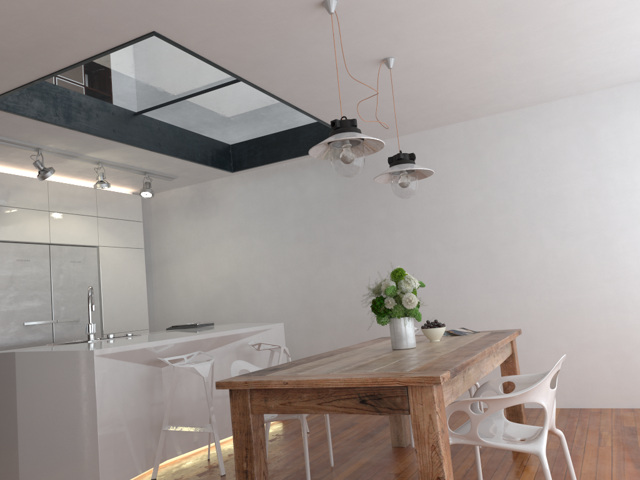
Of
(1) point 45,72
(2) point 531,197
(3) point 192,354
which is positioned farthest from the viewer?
(2) point 531,197

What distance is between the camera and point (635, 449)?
10.6 ft

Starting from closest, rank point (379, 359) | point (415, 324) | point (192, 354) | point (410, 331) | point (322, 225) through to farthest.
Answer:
point (379, 359) → point (410, 331) → point (192, 354) → point (415, 324) → point (322, 225)

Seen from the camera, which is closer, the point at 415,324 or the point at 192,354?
the point at 192,354

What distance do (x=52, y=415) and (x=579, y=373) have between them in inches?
150

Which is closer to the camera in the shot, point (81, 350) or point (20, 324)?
point (81, 350)

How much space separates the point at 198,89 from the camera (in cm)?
444

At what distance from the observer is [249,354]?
15.3 feet

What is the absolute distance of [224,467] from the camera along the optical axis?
3.68 metres

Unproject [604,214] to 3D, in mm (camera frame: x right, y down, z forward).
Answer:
(2252, -201, 4394)

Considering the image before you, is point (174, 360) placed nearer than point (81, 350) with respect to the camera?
No

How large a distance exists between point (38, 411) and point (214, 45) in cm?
237

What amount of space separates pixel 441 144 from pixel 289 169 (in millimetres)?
1608

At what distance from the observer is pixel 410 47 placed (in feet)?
11.1

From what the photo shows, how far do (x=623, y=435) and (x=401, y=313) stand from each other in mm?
1825

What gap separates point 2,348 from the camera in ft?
15.5

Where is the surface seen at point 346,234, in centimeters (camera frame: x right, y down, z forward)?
(26, -6, 543)

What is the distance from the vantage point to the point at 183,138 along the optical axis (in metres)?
5.31

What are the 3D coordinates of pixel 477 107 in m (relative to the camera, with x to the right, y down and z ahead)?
(1.31, -1.10, 4.61)

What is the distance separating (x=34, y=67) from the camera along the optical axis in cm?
317

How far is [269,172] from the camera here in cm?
590

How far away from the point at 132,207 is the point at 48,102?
2.31 metres

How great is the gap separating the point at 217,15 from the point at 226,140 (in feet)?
10.1
